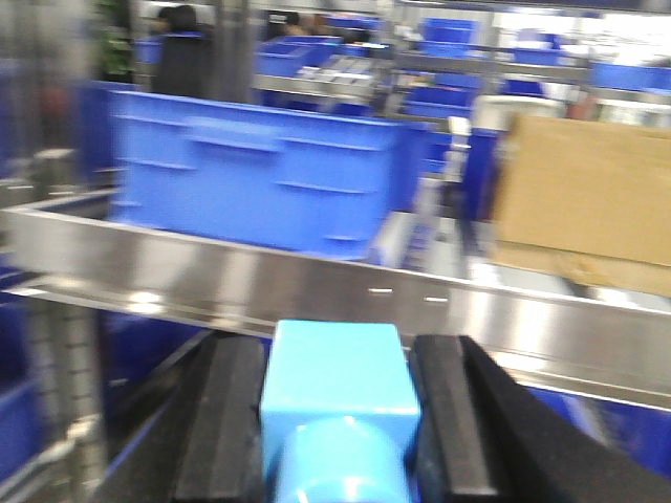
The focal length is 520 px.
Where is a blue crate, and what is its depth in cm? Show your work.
Location: (247, 173)
Opposite edges: (249, 242), (264, 108)
Size in pixels = √((264 - 249)² + (242 - 108)²) = 135 px
Real size ≈ 15.1 cm
Depth = focal length × real size / size in pixels = 520 × 15.1 / 135 = 58.2 cm
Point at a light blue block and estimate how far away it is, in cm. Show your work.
Location: (341, 413)
Opposite edges: (261, 411), (419, 411)
Size in pixels = 419 - 261 = 158 px
Real size ≈ 2.8 cm
Depth = focal length × real size / size in pixels = 520 × 2.8 / 158 = 9.2 cm
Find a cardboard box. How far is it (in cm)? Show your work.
Location: (583, 204)
Opposite edges: (579, 282), (595, 122)
Size in pixels = √((595 - 579)² + (282 - 122)²) = 161 px
Real size ≈ 18.6 cm
Depth = focal length × real size / size in pixels = 520 × 18.6 / 161 = 60.1 cm
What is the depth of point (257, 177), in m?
0.576
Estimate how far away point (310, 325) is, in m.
0.119
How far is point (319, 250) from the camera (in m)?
0.599
